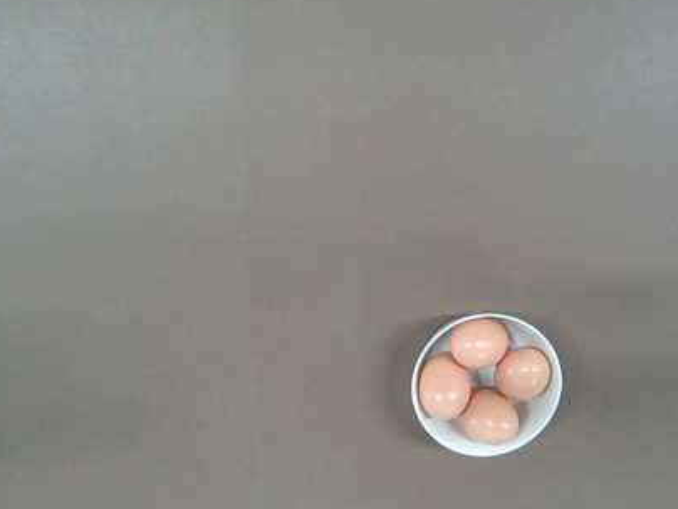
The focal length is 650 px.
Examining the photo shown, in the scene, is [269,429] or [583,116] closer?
[583,116]

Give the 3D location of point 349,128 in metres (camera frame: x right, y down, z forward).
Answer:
(0.009, -0.097, 0.512)

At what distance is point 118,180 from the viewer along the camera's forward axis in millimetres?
525

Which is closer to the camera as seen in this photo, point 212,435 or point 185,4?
point 185,4

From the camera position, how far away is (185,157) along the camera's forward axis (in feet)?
1.705

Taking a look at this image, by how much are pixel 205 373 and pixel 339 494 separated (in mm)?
158

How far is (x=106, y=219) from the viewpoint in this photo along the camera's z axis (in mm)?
530

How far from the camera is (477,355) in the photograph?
0.488m

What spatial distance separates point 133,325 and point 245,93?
0.207 m

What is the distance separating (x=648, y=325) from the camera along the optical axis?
1.724 ft

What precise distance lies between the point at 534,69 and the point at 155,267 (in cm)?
33.7

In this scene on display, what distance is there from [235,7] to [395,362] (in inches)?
11.87

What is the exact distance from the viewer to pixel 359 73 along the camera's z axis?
505 mm

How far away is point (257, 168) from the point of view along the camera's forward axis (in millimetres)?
519

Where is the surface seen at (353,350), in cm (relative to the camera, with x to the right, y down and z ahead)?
(1.2, 8.0, 53.9)

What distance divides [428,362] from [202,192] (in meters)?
0.224

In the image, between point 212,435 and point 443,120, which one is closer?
point 443,120

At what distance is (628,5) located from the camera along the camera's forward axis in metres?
0.490

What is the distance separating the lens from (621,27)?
492mm

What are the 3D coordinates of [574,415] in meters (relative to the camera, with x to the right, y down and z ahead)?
(0.204, 0.139, 0.540)

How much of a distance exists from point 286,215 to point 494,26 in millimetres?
215
